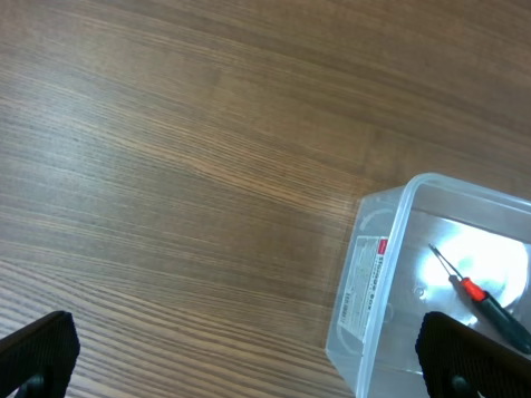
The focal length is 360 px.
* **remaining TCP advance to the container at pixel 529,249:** 0.25 meters
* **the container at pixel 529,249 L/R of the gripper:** right
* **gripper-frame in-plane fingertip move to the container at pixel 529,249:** right by 0.30 meters, then down by 0.14 meters
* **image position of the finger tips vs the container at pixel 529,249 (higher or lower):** lower
